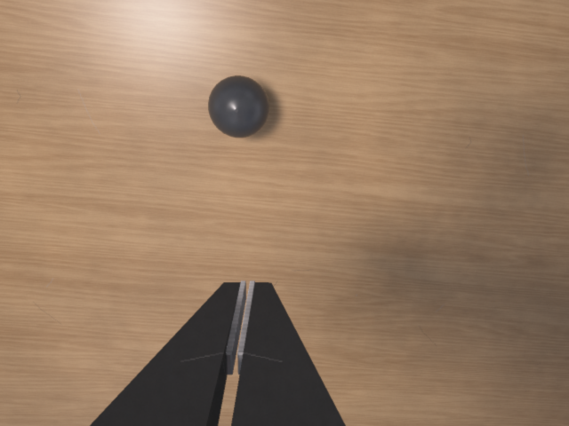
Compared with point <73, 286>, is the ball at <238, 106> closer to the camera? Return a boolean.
true
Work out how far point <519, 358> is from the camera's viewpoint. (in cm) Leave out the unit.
37.7
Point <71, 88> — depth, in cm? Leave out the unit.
29.4
